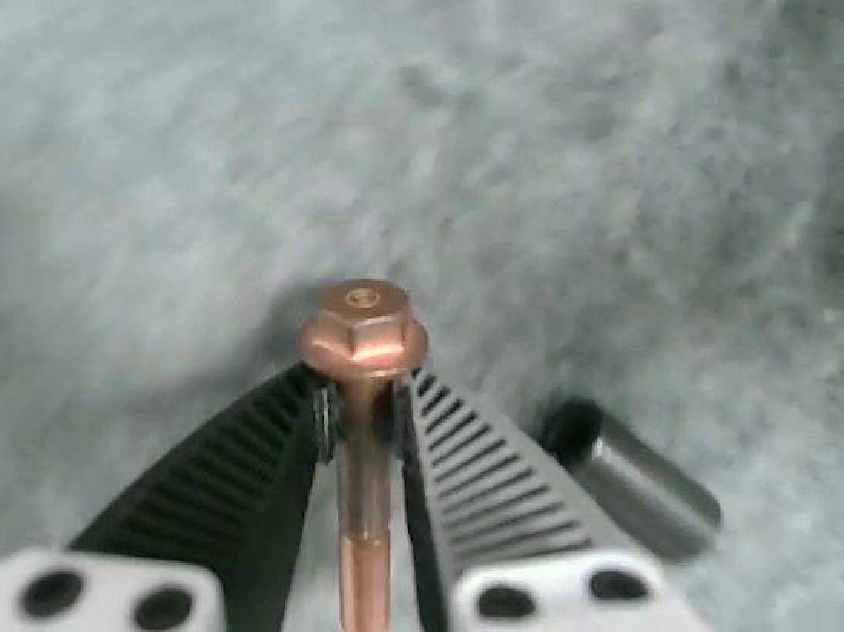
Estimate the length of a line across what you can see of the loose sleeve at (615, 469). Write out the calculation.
Physical size ≈ 4.0 cm
Edges: (543, 412), (709, 544)
Size in pixels = √((709 - 543)² + (544 - 412)²) = 212 px
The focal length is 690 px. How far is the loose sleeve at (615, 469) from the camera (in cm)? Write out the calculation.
Distance = focal length · physical size / size in pixels = 690 · 4.0 / 212 = 13.0 cm
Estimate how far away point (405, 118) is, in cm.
11.3
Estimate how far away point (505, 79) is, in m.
0.109
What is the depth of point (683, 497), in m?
0.134
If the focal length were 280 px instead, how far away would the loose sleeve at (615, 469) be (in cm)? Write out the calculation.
Distance = focal length · physical size / size in pixels = 280 · 4.0 / 212 = 5.3 cm
